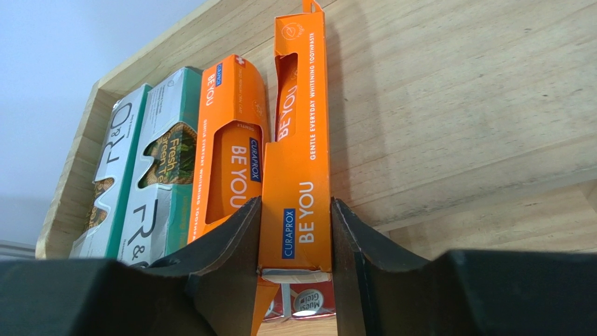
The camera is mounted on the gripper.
Judging by eye, the light wooden shelf at <455, 105> is 0.156 meters from the camera.
Pixel <85, 201> is at a depth of 0.241 meters.
Pixel <271, 129> appears at a camera distance of 0.215 meters.
The depth at pixel <483, 67> is 0.157 meters.
